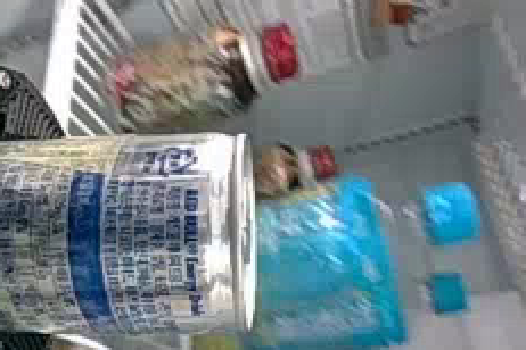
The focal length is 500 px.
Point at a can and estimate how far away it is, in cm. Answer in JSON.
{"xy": [76, 232], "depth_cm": 11.5}
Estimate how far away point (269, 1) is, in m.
0.390
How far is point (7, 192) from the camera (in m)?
0.121
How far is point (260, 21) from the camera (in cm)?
40.7
